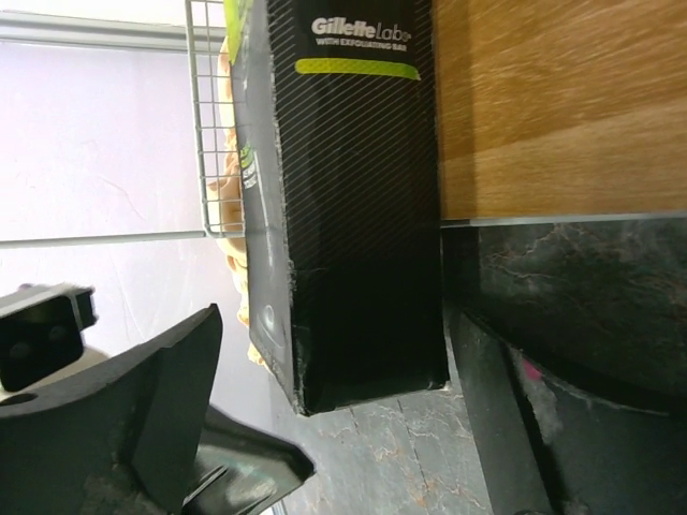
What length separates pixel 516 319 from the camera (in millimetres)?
127

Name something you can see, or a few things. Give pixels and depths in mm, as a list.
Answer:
- box (354, 214): 119 mm

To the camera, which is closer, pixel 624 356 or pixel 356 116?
pixel 624 356

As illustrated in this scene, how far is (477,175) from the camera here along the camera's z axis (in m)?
0.112

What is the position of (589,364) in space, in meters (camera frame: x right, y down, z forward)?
(0.062, 0.026, 0.104)

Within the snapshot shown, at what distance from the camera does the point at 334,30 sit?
0.367 feet

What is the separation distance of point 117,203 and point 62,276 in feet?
0.446

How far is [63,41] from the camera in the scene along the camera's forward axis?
575 millimetres

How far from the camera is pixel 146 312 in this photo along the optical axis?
0.666 metres

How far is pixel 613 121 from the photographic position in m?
0.077

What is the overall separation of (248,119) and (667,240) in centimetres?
13.3

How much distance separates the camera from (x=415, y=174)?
0.399 feet

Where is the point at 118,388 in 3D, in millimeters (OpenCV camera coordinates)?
(-44, 26, 82)

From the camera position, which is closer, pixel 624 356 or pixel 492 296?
pixel 624 356

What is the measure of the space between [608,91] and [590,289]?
0.156 ft

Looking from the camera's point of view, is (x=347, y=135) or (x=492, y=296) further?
(x=492, y=296)

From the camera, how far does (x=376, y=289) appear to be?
12.1 centimetres
